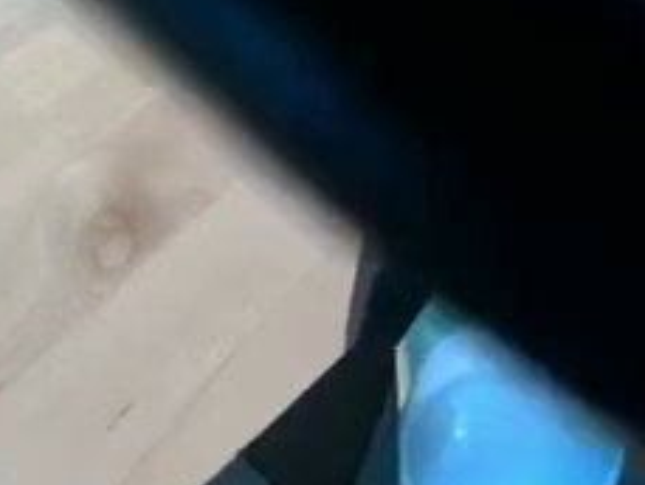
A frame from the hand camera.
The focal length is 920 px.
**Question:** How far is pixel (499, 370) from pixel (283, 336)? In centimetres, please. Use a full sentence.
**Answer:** A string stretched from pixel (499, 370) to pixel (283, 336) would measure 27.2 centimetres.

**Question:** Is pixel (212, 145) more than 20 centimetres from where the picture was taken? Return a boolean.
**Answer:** True

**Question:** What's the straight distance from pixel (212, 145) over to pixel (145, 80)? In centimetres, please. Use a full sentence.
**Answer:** A straight line from pixel (212, 145) to pixel (145, 80) would be 3.7 centimetres long.

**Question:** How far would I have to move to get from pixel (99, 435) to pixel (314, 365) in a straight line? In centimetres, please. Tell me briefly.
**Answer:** Straight-line distance, pixel (99, 435) to pixel (314, 365): 8.4 centimetres.

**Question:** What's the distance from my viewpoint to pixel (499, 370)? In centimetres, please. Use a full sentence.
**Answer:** The distance between the lens and pixel (499, 370) is 9.4 centimetres.

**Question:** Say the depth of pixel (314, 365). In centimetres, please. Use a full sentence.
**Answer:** From the lens, pixel (314, 365) is about 36.3 centimetres away.

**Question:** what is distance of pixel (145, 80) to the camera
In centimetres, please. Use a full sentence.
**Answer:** The camera is separated from pixel (145, 80) by 37.6 centimetres.

